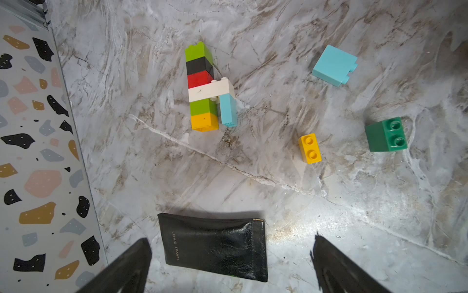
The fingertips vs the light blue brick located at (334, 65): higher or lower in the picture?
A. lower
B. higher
A
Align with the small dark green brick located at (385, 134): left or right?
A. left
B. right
B
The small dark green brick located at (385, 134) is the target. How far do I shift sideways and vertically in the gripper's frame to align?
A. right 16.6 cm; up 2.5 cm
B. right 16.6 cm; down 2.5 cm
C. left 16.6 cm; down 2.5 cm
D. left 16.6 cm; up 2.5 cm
A
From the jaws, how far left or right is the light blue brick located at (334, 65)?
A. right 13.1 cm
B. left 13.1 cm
A
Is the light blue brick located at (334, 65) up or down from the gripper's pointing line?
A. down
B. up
B
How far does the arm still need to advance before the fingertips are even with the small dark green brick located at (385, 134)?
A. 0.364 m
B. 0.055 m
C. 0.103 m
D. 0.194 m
C
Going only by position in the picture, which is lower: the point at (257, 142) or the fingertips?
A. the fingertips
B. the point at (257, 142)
A
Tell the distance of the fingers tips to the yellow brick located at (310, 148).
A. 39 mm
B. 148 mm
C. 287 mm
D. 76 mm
B
